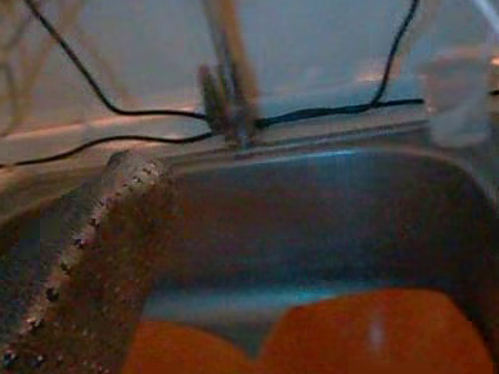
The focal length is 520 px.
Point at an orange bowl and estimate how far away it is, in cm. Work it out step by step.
Position in the image: (382, 366)
Edge pixels: (257, 366), (494, 366)
Size in the image = 494 - 257 = 237 px
Real size ≈ 18.8 cm
Depth = focal length × real size / size in the image = 520 × 18.8 / 237 = 41.2 cm
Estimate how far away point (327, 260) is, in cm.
53.2
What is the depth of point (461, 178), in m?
0.43
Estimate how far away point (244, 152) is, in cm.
54.2
